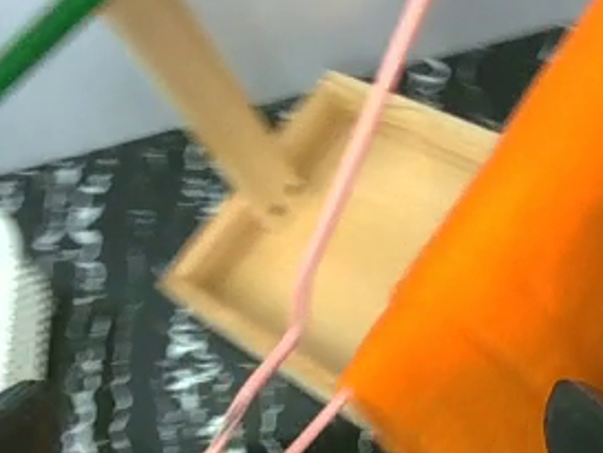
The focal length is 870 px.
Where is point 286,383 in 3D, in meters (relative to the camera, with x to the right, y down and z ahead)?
(-0.012, 0.124, 0.677)

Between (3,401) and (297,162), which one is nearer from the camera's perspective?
(3,401)

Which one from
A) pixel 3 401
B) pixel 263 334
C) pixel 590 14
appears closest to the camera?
pixel 3 401

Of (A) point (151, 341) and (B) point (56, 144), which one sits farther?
(B) point (56, 144)

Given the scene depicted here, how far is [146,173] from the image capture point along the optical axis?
2.787 ft

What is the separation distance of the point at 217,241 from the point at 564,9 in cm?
35.5

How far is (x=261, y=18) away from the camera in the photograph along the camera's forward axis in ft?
2.46

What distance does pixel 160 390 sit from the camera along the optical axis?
2.350ft

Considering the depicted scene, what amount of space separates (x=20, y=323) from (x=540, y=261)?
551mm

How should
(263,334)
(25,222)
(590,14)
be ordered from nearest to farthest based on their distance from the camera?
1. (590,14)
2. (263,334)
3. (25,222)

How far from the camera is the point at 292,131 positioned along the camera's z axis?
73.8 centimetres

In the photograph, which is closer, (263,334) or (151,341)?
(263,334)

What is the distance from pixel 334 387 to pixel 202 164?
0.31 metres

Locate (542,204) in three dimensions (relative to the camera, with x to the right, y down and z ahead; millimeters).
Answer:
(77, -7, 277)

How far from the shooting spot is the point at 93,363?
0.76 metres

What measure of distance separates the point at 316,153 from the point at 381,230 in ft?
0.32

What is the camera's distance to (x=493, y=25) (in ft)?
2.50

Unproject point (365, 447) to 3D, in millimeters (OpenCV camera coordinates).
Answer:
(47, 163, 626)

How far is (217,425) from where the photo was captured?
678mm

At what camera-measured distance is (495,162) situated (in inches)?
11.28

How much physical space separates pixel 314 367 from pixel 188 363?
0.14 metres

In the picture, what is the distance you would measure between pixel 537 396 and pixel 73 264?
1.978ft

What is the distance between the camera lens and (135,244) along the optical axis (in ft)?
2.65
